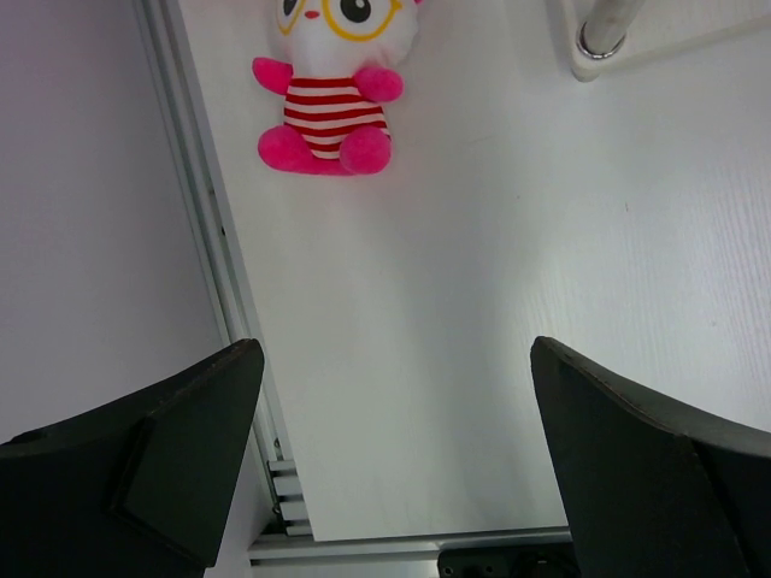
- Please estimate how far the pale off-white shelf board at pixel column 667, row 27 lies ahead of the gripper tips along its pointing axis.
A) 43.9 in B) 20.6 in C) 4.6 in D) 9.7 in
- D
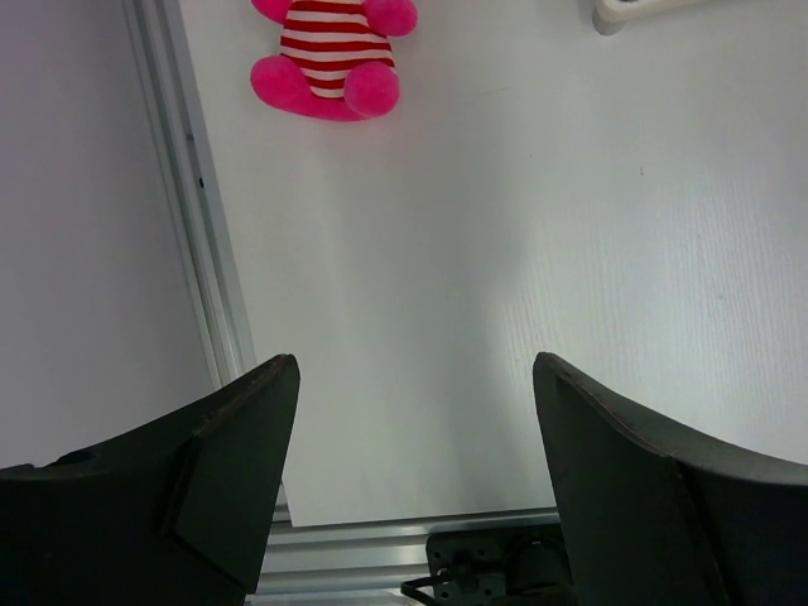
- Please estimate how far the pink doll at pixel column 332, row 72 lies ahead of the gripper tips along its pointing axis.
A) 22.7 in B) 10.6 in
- B
